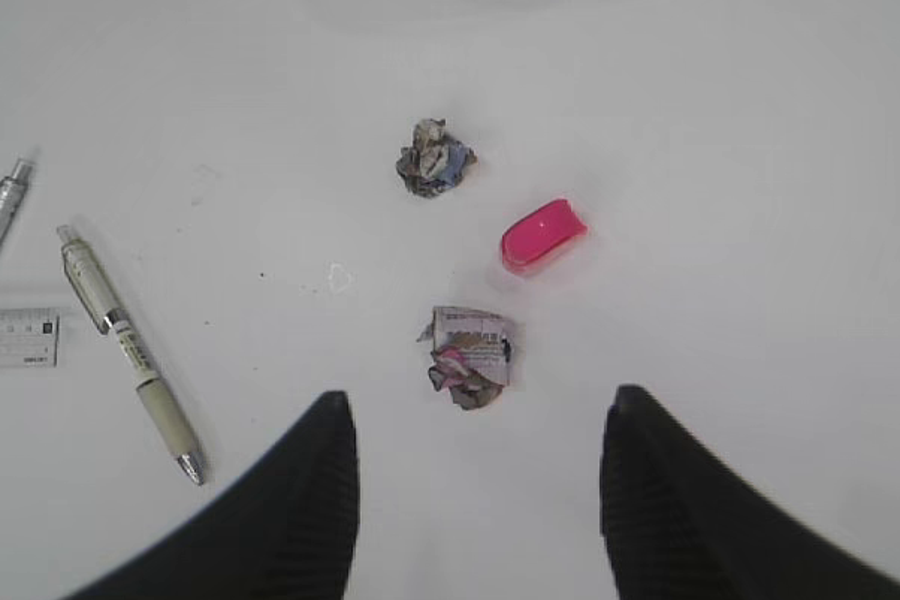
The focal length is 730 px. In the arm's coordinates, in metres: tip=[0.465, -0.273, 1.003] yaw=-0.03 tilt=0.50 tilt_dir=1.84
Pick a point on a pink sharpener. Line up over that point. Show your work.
Pink sharpener: pixel (541, 234)
Going straight down, the gripper lands at: (542, 334)
Gap right in the picture ≈ 0.002 m
Gap up in the picture ≈ 0.044 m
Picture right, in the arm's axes = (cos(yaw), sin(yaw)) = (cos(-0.03), sin(-0.03)) = (1.000, -0.030)
Picture up, in the arm's axes = (-sin(yaw), cos(yaw)) = (0.030, 1.000)
Move = gap right * picture right + gap up * picture up = 0.002 * (1.000, -0.030) + 0.044 * (0.030, 1.000) = (0.003, 0.044) m
Goal = tip + move = (0.465, -0.273) + (0.003, 0.044) = (0.468, -0.229) m
Distance to move = sqrt(0.003^2 + 0.044^2) = 0.044 m
Lined up to begin with (within 0.02 m)? 0.044 >= 0.02, so no
